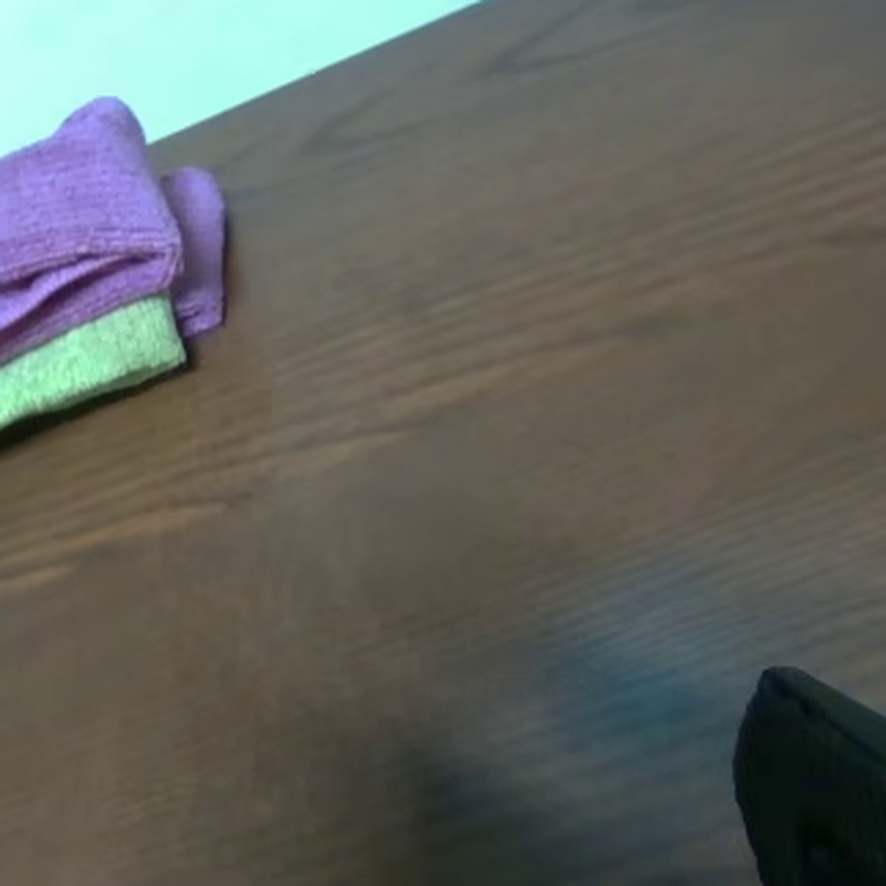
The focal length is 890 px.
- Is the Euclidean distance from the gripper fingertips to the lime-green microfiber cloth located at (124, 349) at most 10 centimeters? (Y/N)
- N
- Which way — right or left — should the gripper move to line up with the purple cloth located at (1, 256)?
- Left
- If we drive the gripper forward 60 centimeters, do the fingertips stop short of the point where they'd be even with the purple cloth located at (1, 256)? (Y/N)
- N
